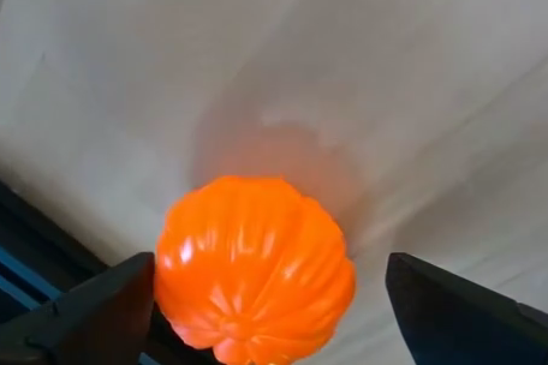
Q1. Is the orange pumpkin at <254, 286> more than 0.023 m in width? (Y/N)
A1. Y.

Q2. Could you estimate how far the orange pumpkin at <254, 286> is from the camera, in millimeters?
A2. 79 mm.

